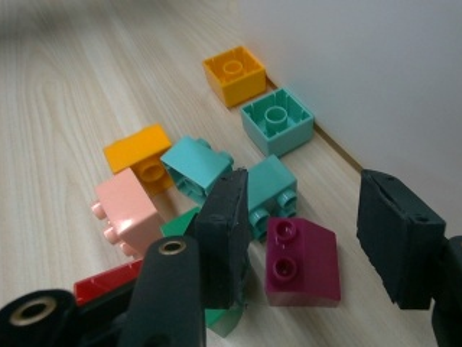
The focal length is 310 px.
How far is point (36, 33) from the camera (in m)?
0.281
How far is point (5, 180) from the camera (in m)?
0.191
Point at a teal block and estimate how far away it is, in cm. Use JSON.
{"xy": [272, 190], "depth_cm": 14.3}
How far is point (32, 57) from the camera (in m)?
0.262
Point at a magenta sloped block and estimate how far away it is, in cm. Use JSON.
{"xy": [299, 260], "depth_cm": 12.5}
